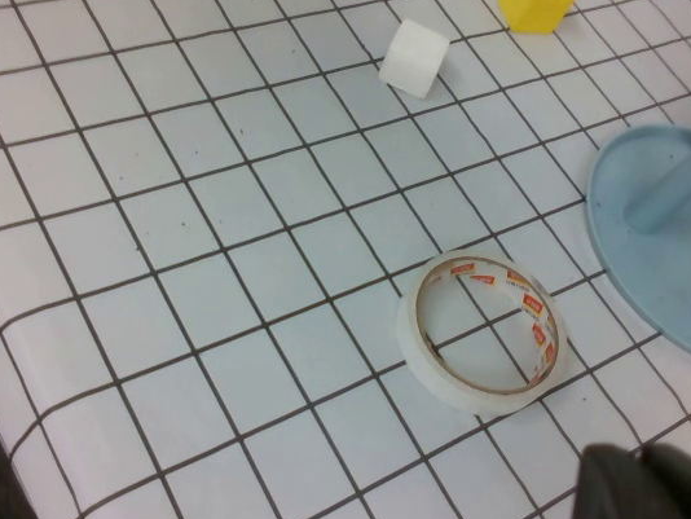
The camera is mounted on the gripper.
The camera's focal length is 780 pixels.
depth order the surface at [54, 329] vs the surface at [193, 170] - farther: The surface at [193, 170]
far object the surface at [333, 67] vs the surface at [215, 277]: The surface at [333, 67]
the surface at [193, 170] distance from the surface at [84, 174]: 2.3 inches
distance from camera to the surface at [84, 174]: 16.5 inches
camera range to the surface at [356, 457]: 15.2 inches
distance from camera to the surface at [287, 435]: 15.0 inches
